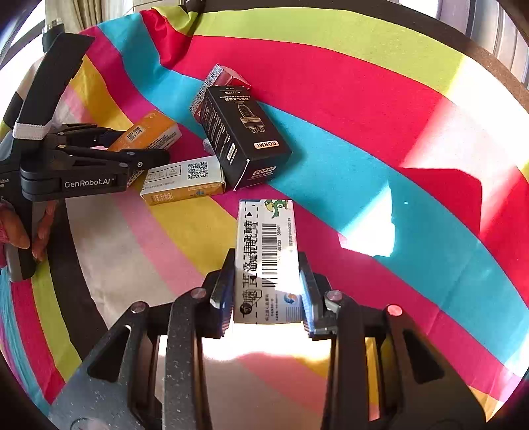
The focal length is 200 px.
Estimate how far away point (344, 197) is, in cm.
15.0
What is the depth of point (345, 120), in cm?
13.9
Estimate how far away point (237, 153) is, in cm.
14.7
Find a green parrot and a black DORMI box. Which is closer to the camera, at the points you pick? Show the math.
Green parrot: at (275, 206), depth: about 12.4 cm
Black DORMI box: at (241, 135), depth: about 14.8 cm
Comparison: 12.4 < 14.8
Answer: green parrot
